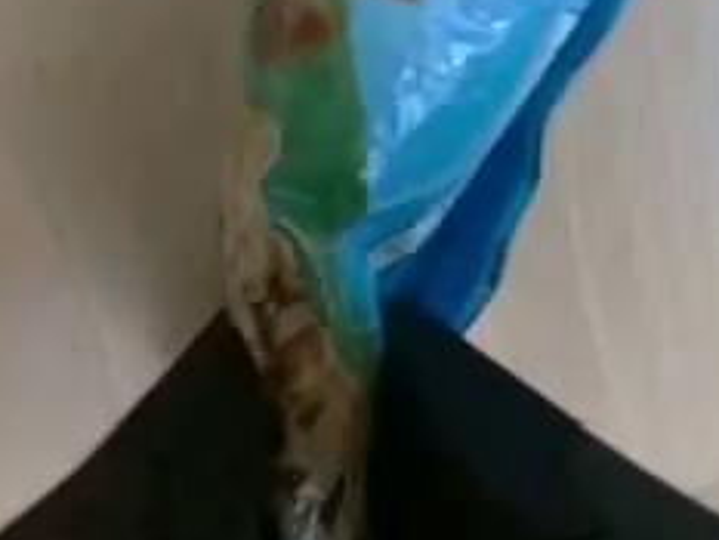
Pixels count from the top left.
Question: Is the gap between the camera and the blue-orange granola bar at pixel 464,13 smaller than 10 centimetres?
Answer: yes

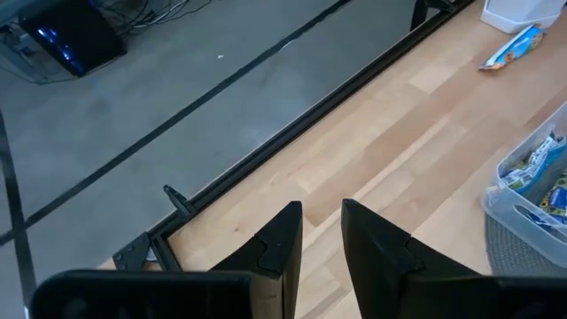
Question: Is the gap between the camera and the point at 97,260 smaller than 240 centimetres?
Answer: yes

